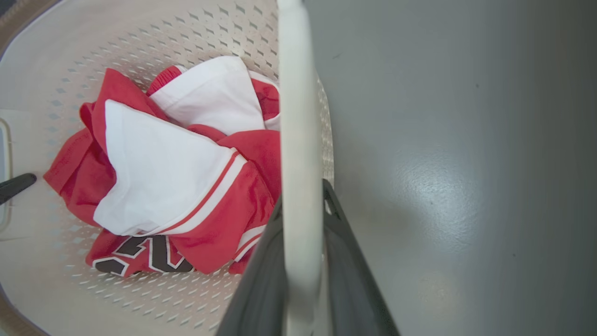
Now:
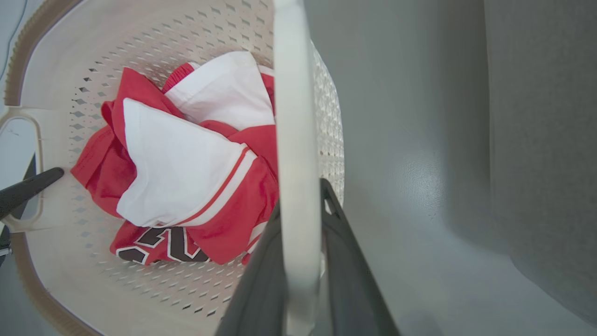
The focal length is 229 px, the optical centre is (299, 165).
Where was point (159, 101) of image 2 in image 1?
moved
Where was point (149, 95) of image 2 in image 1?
moved
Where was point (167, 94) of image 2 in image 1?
moved
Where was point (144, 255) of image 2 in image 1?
moved
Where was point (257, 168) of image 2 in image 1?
moved
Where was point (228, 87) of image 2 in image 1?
moved
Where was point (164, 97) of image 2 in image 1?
moved
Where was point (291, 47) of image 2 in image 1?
moved
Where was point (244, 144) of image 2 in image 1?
moved
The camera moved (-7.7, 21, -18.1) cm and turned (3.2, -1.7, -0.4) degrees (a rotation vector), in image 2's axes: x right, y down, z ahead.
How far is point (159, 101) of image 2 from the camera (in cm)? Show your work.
Same point in image 1: it moved, so can't triangulate
Depth by eye ≈ 19.0 cm
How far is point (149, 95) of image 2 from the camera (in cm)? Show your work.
Same point in image 1: it moved, so can't triangulate
Depth by eye ≈ 18.9 cm
